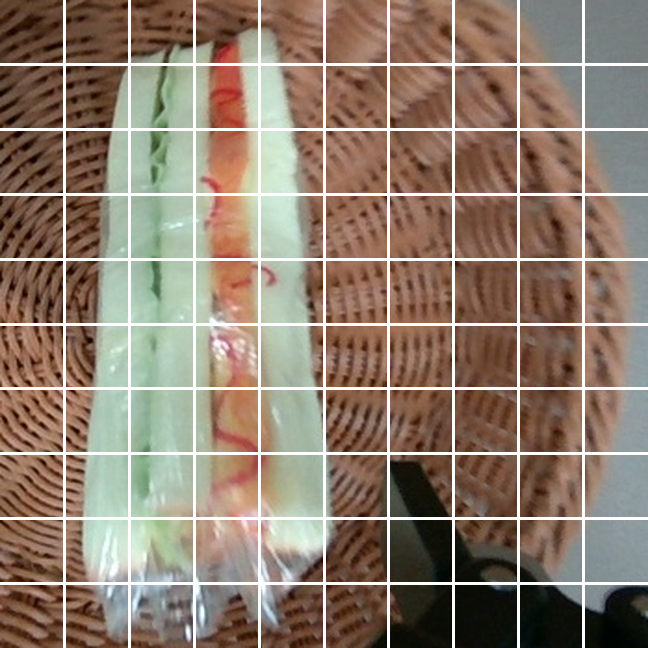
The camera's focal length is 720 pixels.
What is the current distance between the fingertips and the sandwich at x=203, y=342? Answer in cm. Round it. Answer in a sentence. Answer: The distance separating the sandwich at x=203, y=342 from the fingertips is 3 cm.
